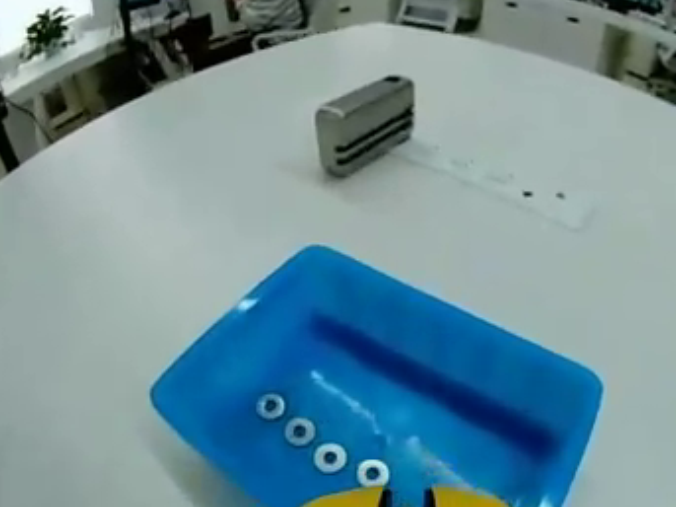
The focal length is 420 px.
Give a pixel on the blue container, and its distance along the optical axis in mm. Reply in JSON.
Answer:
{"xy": [448, 373], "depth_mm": 201}

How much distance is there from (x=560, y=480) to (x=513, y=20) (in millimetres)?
2619

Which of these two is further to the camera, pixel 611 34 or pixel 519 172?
pixel 611 34

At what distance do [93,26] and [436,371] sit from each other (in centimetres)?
452.3

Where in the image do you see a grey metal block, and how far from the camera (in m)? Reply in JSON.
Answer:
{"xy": [367, 123], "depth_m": 0.360}

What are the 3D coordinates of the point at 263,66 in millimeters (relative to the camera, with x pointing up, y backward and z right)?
(341, -701, -146)

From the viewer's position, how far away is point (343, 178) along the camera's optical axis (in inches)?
14.69

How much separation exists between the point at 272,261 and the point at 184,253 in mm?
77

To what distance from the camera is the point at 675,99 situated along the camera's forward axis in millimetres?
2787

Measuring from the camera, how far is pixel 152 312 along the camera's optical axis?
270mm

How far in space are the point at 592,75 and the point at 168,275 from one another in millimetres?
800

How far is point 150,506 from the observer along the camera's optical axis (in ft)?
0.556

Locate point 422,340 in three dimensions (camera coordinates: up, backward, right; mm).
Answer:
(-43, -202, 42)

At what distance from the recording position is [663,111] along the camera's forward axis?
1.759ft

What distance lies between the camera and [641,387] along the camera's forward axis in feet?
0.620

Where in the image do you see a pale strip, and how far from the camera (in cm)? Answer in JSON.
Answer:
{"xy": [497, 184], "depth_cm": 35.5}

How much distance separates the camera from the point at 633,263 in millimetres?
266

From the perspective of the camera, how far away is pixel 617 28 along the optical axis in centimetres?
185.0

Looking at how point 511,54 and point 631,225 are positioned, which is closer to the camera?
point 631,225

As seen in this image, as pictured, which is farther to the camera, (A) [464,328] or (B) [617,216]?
(B) [617,216]
